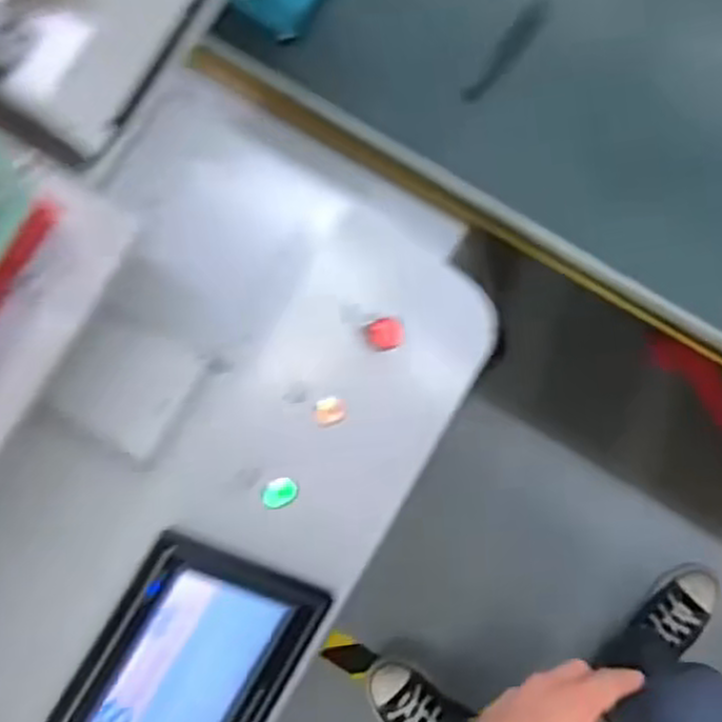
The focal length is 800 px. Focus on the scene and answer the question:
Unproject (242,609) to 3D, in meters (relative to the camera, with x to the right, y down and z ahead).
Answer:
(-0.079, 0.183, 0.598)

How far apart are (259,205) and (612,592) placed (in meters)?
0.971

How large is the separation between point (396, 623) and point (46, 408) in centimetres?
84.5

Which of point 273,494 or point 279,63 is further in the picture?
point 279,63

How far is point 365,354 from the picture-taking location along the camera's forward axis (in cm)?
61.9

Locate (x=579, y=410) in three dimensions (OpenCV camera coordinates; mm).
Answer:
(378, 87, 1299)

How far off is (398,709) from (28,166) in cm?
98.9

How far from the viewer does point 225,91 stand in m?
0.637

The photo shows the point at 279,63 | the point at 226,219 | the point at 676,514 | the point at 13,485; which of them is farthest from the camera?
the point at 676,514

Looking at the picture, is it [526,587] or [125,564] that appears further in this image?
[526,587]

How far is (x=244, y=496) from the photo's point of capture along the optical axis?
23.35 inches

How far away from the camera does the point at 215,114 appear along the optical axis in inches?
24.69

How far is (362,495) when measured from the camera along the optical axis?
2.054 ft

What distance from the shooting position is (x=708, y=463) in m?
1.229

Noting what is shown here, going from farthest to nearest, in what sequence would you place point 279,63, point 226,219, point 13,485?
point 279,63
point 226,219
point 13,485

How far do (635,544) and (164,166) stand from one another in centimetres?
101.8

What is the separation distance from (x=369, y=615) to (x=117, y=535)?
2.491ft

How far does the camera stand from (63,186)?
1.799 feet

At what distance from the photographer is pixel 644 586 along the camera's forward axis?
4.157 feet

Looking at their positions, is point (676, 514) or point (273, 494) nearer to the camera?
point (273, 494)

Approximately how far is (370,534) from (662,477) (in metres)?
0.821

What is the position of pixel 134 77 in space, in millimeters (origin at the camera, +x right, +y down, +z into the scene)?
(-146, -191, 591)

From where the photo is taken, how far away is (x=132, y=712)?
1.904ft
